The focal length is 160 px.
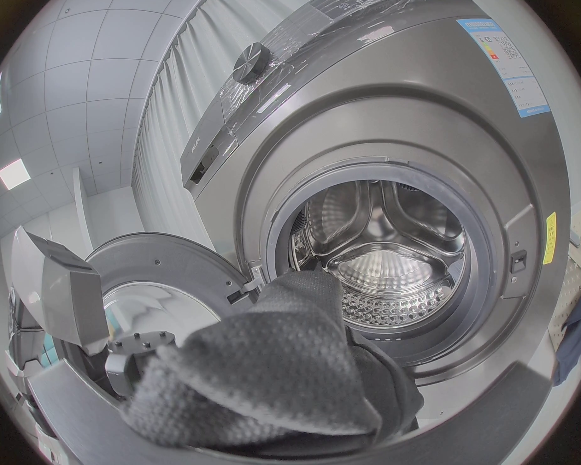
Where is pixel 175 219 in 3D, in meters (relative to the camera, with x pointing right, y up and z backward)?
(-1.329, 0.152, -1.652)

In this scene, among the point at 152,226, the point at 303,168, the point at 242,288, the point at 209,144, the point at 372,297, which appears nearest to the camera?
the point at 303,168

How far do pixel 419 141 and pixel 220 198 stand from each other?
0.297 metres

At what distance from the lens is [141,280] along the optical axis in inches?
8.50

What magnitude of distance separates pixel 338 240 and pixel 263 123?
41.7 cm

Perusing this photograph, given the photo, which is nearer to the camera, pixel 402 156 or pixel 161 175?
pixel 402 156

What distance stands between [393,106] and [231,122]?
202 millimetres

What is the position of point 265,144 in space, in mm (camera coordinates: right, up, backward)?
(-31, 113, -193)

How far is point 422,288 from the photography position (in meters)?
0.383

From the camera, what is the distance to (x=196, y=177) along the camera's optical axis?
0.303 meters

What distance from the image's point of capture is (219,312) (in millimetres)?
264

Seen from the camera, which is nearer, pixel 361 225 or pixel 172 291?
pixel 172 291

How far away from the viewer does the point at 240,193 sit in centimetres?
25.0

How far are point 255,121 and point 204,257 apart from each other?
8.97 inches

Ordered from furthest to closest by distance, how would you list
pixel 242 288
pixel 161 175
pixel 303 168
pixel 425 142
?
1. pixel 161 175
2. pixel 242 288
3. pixel 303 168
4. pixel 425 142

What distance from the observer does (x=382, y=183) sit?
14.88 inches

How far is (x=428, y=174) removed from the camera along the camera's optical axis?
4.61 inches

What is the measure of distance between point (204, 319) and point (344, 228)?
16.91 inches

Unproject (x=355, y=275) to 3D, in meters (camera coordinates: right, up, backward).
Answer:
(0.221, -0.146, -0.525)

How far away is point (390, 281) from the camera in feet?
1.447

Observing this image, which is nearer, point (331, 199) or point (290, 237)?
point (290, 237)

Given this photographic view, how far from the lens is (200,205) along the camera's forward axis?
33.3 centimetres

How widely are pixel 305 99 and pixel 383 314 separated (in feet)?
1.571
